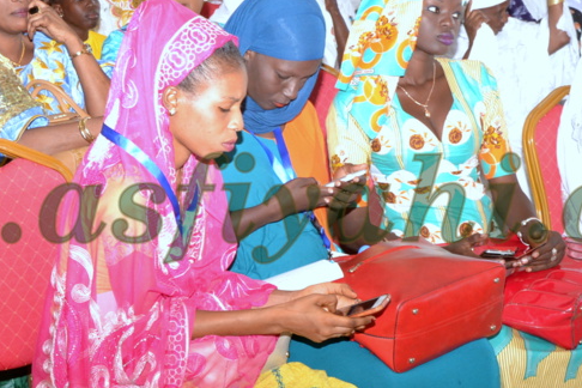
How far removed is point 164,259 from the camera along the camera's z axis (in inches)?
84.1

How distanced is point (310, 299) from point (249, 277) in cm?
46

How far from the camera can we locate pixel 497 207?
10.1 ft

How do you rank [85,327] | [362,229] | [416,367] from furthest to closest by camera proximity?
1. [362,229]
2. [416,367]
3. [85,327]

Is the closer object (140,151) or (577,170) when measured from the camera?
(140,151)

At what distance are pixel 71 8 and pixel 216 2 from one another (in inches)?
61.2

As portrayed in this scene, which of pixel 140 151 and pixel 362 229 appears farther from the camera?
pixel 362 229

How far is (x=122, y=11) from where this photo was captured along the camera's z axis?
4.84 meters

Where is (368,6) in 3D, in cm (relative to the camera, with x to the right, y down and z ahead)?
(20, -50, 297)

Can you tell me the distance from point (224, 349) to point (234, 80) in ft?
1.66

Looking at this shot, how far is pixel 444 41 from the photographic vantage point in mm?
2949

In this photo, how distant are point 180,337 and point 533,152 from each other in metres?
1.45

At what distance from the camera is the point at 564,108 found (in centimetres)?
327

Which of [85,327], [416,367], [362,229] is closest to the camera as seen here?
[85,327]

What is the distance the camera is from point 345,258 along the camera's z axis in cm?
258

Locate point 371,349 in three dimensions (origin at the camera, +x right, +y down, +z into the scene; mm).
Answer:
(164, 315, 2315)

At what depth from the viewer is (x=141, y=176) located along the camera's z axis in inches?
79.7

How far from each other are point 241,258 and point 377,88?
0.61 meters

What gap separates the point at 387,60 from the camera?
2930mm

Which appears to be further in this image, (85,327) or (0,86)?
(0,86)

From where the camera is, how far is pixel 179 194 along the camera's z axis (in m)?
2.19

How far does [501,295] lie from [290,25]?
2.60ft

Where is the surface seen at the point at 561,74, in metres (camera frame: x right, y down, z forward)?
(1.04, -0.46, 4.35)
